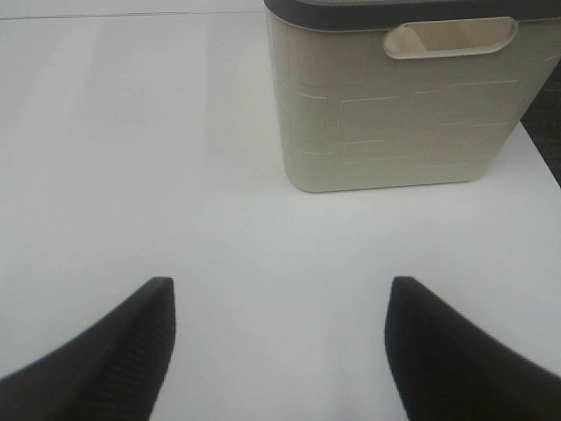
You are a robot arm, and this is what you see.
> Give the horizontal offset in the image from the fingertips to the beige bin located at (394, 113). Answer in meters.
For the beige bin located at (394, 113): 0.098 m right.
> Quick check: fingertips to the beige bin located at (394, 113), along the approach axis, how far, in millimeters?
Estimated 258 mm.
